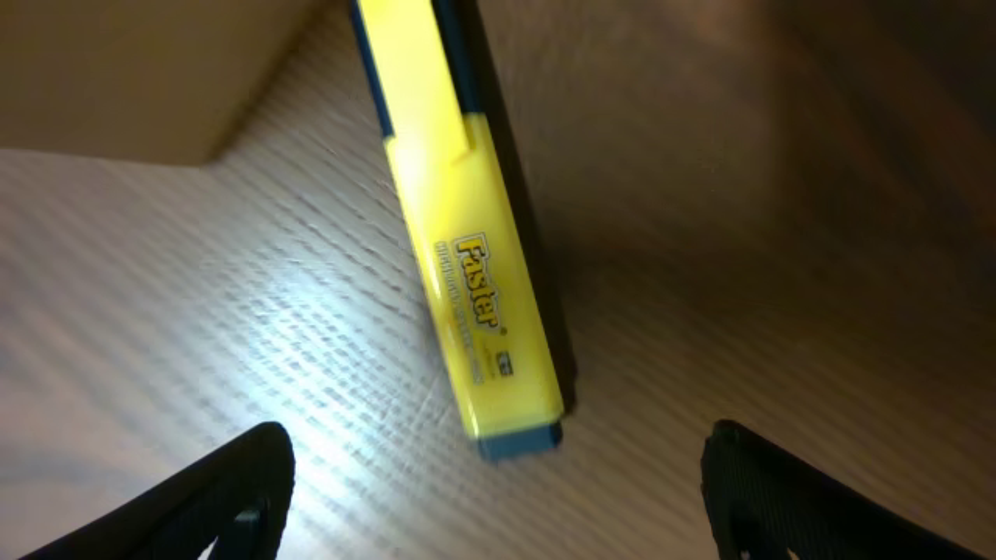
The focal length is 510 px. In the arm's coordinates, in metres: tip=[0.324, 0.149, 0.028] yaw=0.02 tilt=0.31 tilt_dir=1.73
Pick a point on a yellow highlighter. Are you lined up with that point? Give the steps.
Yellow highlighter: pixel (410, 31)
Where the gripper would land: (498, 407)
Error right in the picture: about -0.020 m
Error up in the picture: about 0.086 m
Picture right, in the arm's axes = (cos(yaw), sin(yaw)) = (cos(0.02), sin(0.02)) = (1.000, 0.020)
Picture up, in the arm's axes = (-sin(yaw), cos(yaw)) = (-0.020, 1.000)
Move = error right * picture right + error up * picture up = -0.020 * (1.000, 0.020) + 0.086 * (-0.020, 1.000) = (-0.022, 0.086) m
New position = tip + move = (0.324, 0.149) + (-0.022, 0.086) = (0.302, 0.235) m
Distance to move = sqrt((-0.022)^2 + 0.086^2) = 0.089 m
Lined up (within 0.02 m)? 0.089 >= 0.02, so no
